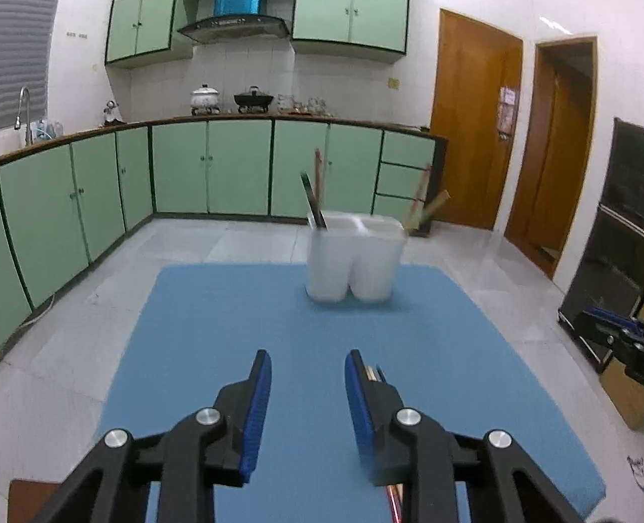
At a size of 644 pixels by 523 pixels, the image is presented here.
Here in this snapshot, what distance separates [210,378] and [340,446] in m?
0.168

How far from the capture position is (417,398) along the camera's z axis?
0.327 metres

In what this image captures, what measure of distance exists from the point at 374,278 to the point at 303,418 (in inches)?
10.24

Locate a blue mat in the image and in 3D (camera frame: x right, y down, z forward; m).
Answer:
(226, 338), at (-0.127, 0.102, 0.388)

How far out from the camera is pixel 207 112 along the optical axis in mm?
2065

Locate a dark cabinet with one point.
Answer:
(632, 238)

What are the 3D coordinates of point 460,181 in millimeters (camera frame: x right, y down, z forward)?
(1298, -762, 2620)

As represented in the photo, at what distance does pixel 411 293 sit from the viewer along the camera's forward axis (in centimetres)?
54.3

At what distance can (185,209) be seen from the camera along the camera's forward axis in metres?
2.186

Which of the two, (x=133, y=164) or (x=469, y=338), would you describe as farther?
(x=133, y=164)

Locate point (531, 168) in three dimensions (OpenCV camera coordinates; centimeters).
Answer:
(200.7, -92.6, 236.2)

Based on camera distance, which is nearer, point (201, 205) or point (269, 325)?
point (269, 325)

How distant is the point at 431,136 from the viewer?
1932mm

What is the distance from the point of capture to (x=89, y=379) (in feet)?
2.583

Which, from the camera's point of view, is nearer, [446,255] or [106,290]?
[106,290]

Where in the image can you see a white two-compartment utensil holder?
[354,263]

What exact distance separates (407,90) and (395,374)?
256.6cm

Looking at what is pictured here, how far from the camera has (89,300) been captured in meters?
1.179

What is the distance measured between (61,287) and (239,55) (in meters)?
2.203

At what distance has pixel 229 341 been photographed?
0.386 metres
